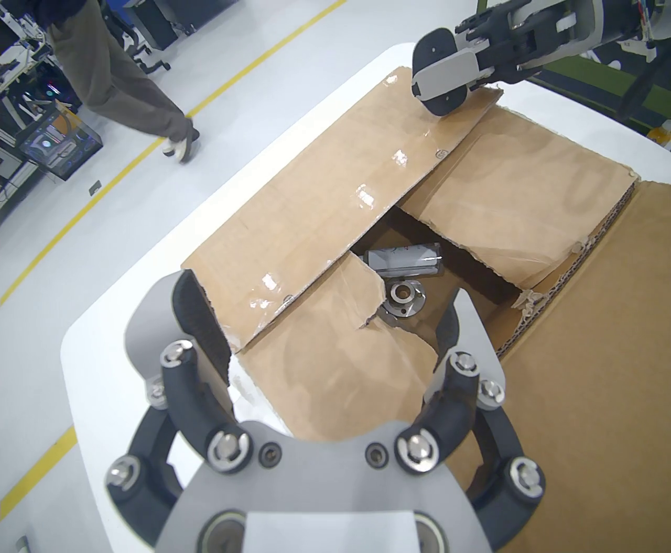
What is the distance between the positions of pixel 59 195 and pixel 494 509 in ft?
10.179

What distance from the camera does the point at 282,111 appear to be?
62.38 inches

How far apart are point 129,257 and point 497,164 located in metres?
1.807

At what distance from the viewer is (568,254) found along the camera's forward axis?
0.165 meters

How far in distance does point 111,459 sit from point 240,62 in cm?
264.8

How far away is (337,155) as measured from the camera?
23.8 centimetres

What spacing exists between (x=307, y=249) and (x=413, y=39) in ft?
7.070

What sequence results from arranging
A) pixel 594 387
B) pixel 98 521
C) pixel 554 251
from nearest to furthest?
pixel 594 387 → pixel 554 251 → pixel 98 521

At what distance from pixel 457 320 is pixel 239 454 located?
0.290ft

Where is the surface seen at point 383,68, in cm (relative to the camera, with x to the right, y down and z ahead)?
(12.2, -45.2, 51.4)

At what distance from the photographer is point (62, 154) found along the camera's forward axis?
6.325 feet

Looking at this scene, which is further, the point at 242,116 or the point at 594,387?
the point at 242,116

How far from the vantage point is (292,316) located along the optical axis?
19.3 centimetres

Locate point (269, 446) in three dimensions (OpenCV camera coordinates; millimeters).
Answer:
(-15, 44, 64)

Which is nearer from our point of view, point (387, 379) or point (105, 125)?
point (387, 379)

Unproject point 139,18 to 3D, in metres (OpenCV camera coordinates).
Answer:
(-1.920, -2.676, 2.252)

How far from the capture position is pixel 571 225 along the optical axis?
16.7cm

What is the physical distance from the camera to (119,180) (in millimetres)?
1774

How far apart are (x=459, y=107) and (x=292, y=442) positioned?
0.279 m

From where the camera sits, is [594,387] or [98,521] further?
[98,521]

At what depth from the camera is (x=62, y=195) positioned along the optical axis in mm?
1943

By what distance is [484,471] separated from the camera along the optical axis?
0.232ft

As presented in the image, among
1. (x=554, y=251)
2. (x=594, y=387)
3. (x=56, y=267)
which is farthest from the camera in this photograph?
(x=56, y=267)
